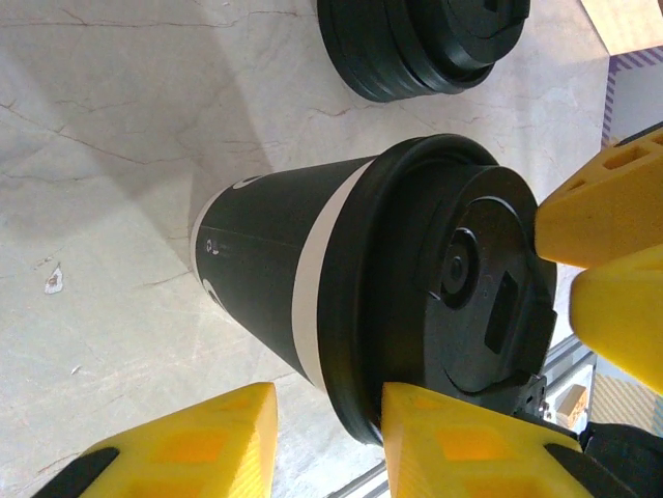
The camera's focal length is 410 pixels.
**Question:** Estimate how far from the lens point <241, 18> is. I need it in cm.
**Answer:** 18.0 centimeters.

**Question:** Checking: how far is point <193, 280> from my camera right now (cm)?
**Answer:** 18.1 centimeters.

**Question:** Looking at this photo, what's the depth of point <358, 125> (cm)?
**Answer:** 23.5 centimeters.

**Question:** Which one is less deep in the scene, point <471, 341> or point <346, 49>?
**Answer:** Point <471, 341>.

**Question:** please estimate depth for point <250, 88>
I need it in cm.
**Answer:** 18.7 centimeters.

**Question:** How much distance separates the camera from point <398, 467> (cm)?
**Answer:** 7.6 centimeters.

